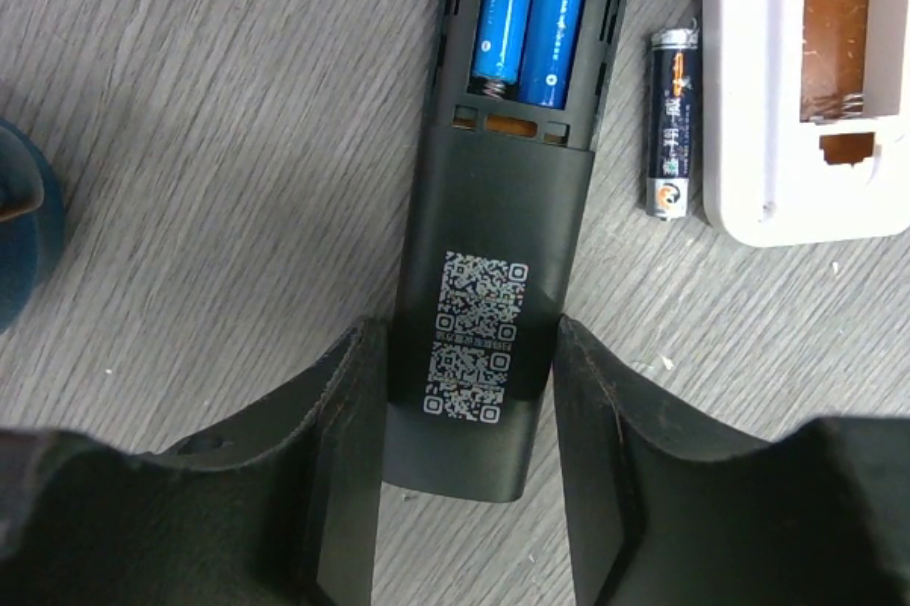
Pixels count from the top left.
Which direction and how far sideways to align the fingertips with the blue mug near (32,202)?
left by 67mm
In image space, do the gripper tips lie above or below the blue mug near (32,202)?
below
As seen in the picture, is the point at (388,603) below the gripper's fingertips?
yes
